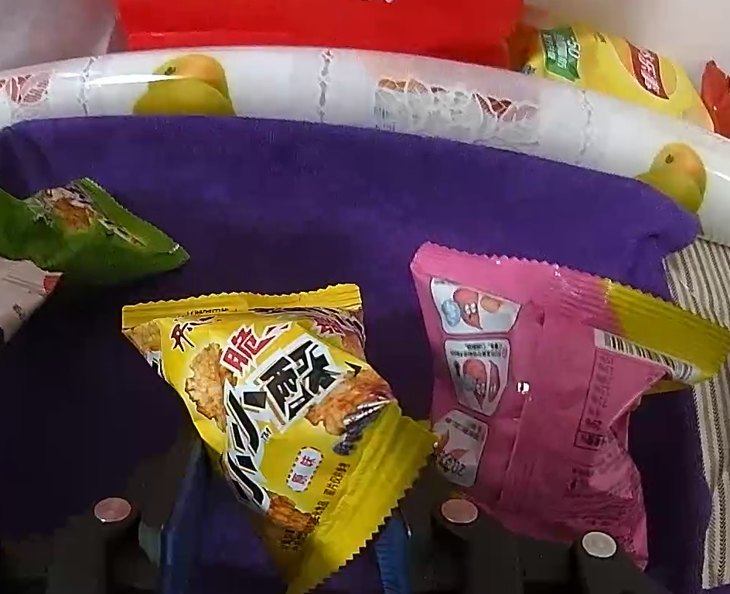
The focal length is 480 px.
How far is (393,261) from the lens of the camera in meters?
0.200

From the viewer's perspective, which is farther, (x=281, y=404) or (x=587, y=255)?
(x=587, y=255)

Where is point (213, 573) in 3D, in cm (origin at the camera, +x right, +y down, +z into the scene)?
(-4.5, 8.8, 12.7)

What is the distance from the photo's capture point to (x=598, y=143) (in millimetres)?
197

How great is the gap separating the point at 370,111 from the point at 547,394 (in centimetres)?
14.2

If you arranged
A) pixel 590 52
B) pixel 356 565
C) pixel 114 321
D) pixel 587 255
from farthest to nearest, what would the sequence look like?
pixel 590 52
pixel 587 255
pixel 114 321
pixel 356 565

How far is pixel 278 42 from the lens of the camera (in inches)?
8.90

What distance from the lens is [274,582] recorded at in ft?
0.420

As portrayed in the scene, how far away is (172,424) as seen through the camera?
15.4cm

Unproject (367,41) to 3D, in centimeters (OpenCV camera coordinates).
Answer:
(0.6, -13.1, 22.1)

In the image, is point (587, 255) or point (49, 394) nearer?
point (49, 394)

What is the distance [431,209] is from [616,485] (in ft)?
0.450

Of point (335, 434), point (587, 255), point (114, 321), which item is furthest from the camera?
point (587, 255)

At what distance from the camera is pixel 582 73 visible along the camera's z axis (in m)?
0.242

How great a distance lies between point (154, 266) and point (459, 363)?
0.128 m

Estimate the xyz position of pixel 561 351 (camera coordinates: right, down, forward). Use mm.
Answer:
(51, 14, 114)

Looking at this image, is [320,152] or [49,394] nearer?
[49,394]

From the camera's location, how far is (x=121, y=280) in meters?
0.178

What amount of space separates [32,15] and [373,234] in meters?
0.242

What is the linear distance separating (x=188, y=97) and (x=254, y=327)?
15.0cm

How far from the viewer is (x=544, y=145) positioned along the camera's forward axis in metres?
0.199

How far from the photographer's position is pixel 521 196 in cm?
20.2

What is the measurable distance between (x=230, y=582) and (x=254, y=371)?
3.41 inches
